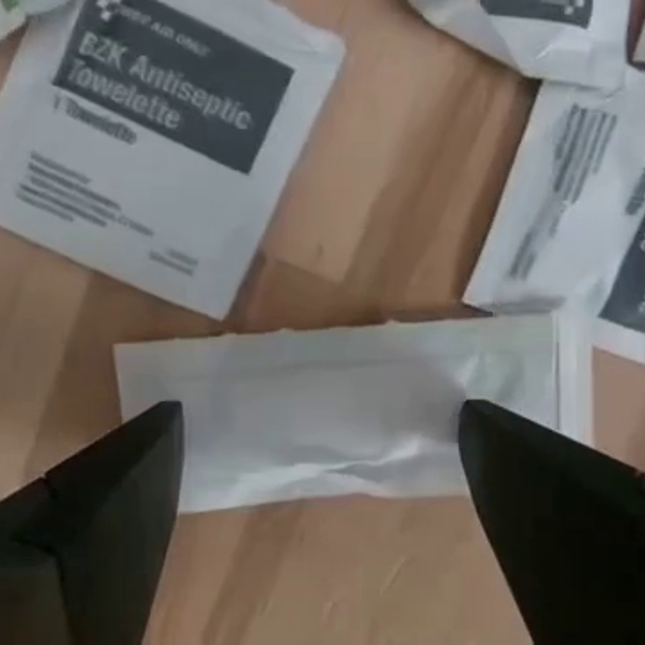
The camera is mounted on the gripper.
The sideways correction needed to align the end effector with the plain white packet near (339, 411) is 2 millimeters to the right.
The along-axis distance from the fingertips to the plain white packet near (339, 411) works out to 5 millimeters.
